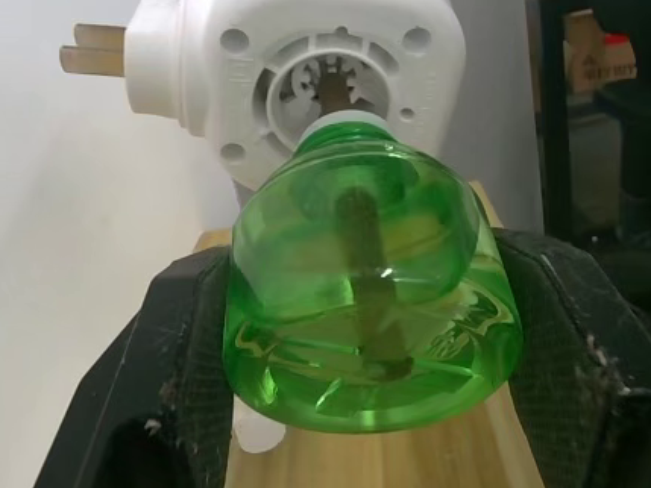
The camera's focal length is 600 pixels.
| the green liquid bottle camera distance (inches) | 3.3 |
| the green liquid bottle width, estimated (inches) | 1.6 |
